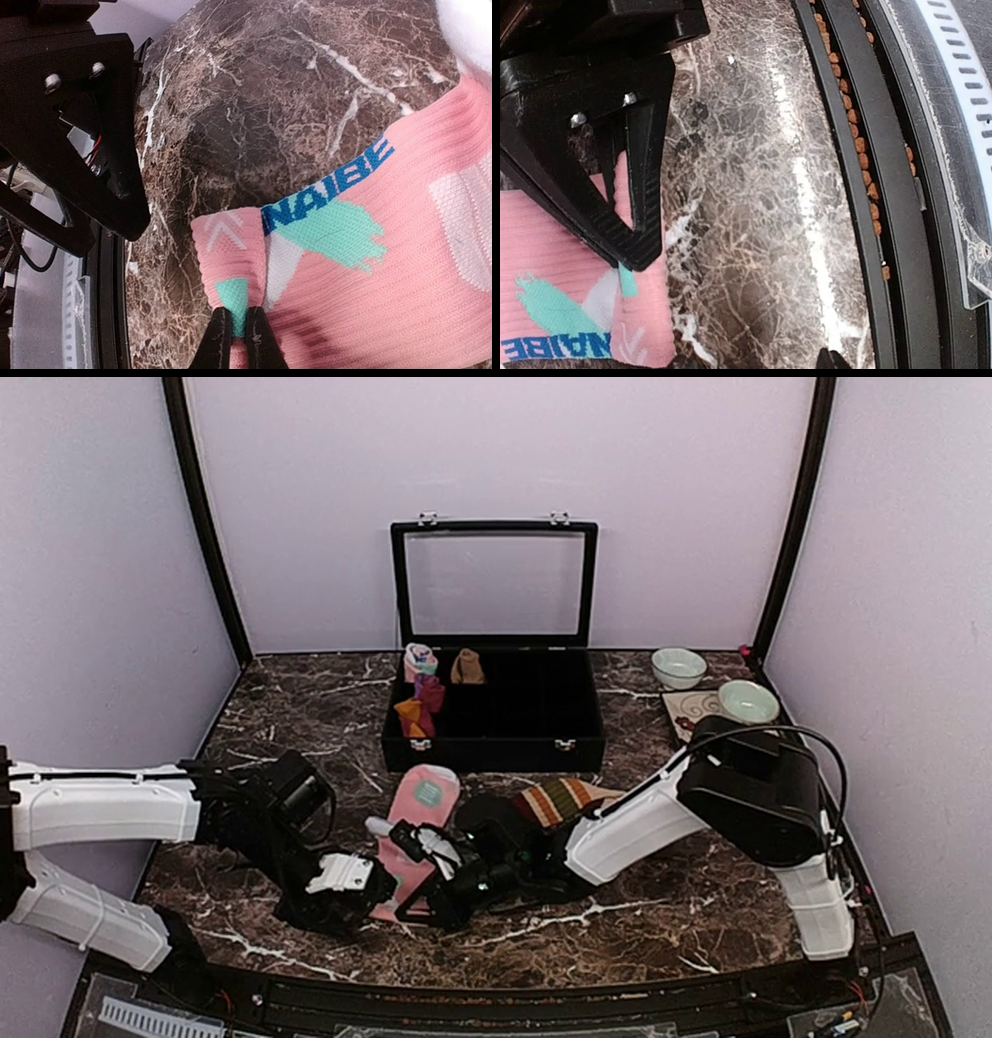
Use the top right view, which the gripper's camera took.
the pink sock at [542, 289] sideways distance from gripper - 9.7 centimetres left
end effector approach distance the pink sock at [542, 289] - 3.1 centimetres
